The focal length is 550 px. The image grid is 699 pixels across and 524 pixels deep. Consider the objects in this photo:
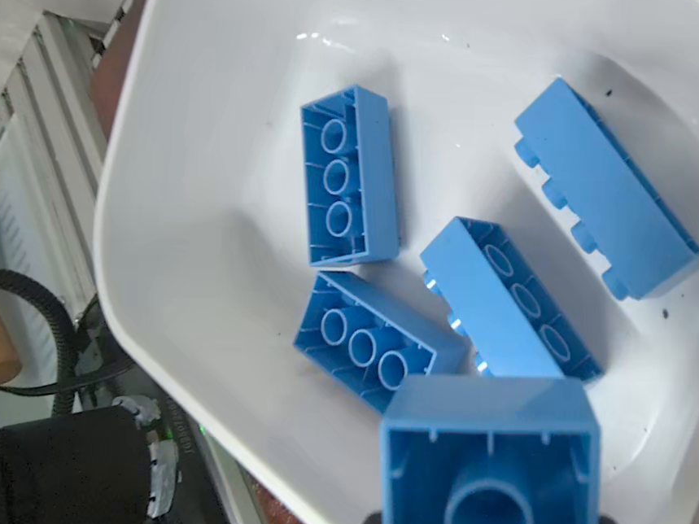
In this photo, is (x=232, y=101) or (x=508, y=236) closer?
(x=508, y=236)

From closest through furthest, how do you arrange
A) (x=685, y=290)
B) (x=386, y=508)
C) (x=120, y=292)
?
(x=386, y=508), (x=685, y=290), (x=120, y=292)

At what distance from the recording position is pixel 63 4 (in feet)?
1.54

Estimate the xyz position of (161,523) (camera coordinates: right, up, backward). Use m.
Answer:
(-0.089, -0.123, -0.320)

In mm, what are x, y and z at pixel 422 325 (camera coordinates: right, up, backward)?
(30, -22, -212)

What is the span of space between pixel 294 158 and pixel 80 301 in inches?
7.90

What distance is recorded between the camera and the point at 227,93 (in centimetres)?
27.1

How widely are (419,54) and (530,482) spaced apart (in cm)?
18.5

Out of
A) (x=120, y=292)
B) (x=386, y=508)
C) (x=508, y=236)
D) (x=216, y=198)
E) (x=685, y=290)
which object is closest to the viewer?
(x=386, y=508)

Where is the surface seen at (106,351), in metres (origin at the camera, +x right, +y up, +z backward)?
(-0.128, -0.045, -0.353)

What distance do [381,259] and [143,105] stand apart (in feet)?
0.39

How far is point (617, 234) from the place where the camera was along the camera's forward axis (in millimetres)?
141

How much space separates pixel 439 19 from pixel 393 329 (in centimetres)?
11.3

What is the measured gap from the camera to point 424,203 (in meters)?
0.22

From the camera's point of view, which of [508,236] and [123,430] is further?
[123,430]

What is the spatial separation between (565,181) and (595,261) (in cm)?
3.8

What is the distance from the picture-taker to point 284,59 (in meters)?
0.27

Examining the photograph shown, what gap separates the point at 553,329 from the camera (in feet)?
0.56

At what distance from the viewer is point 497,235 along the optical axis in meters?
0.19

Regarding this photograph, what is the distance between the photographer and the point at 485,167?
20.5 cm

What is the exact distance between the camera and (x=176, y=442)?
1.040 feet

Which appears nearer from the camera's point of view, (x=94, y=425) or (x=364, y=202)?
(x=364, y=202)

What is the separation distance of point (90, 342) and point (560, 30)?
31.2cm
